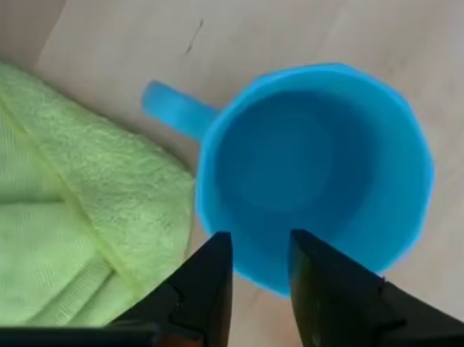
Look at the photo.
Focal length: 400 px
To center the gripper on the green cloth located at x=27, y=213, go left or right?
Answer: left
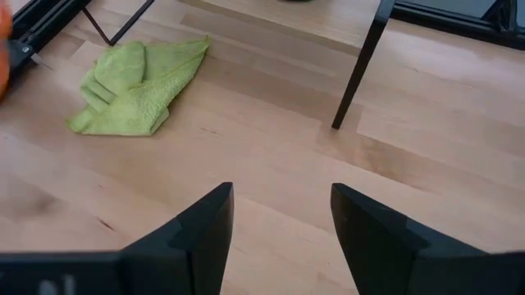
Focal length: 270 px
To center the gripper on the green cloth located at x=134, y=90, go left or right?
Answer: left
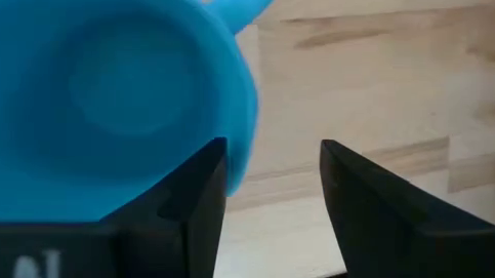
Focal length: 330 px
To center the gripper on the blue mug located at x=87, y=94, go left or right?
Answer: left
